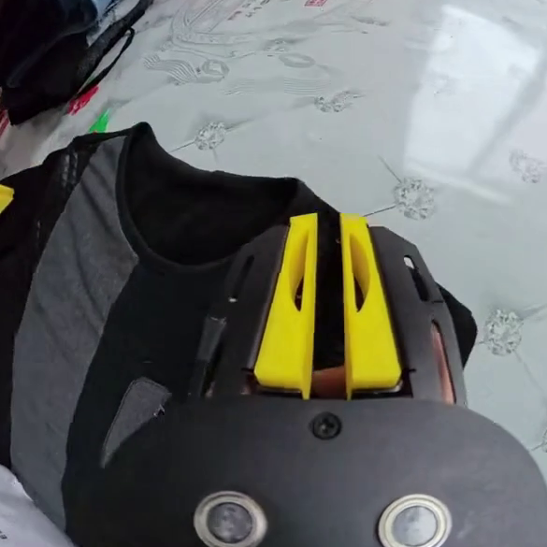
Distance to pixel column 198, row 64 exceeds distance to pixel column 314, row 43 by how much? Report lengths in inches.
=> 1.4
How far does pixel column 439, row 100 lie from the point of view of this shot? Report lengths in inches.
=> 6.6
How far from pixel column 471, row 99 is the floral bed at column 445, row 72? Report lengths in inches.
=> 1.6
How far are pixel column 439, row 100 and pixel column 359, row 186 from each other? Report lengths in inches.
=> 4.7
Looking at this photo, what's the depth of the floral bed at column 445, row 72? Report lengths in inches.
=> 6.6
Is pixel column 166, row 312 less than 4 in away from where the picture was taken? Return a boolean.
=> False
distance pixel column 166, row 312 and pixel column 314, row 43
Report lengths in inches.
=> 11.8
